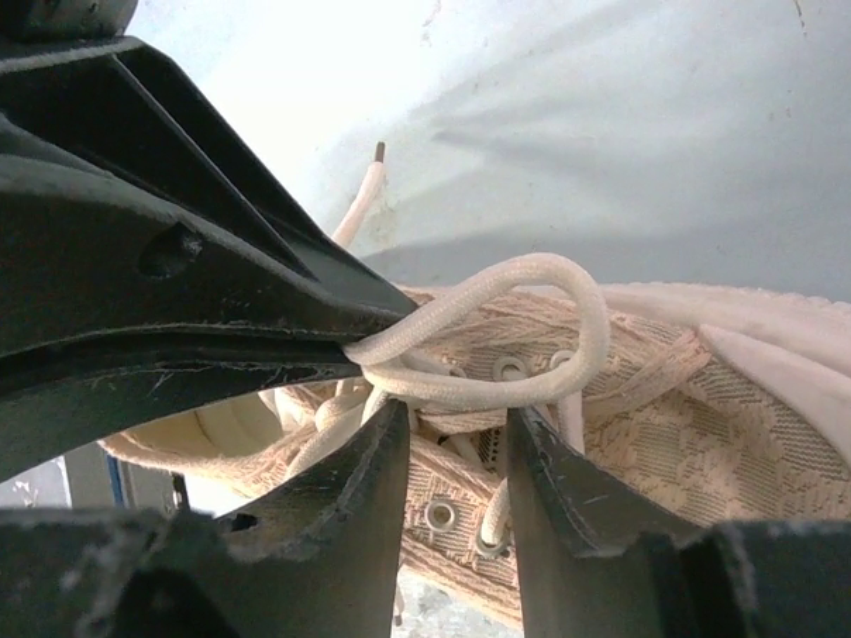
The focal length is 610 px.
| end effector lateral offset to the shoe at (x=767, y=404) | right: 3 inches |
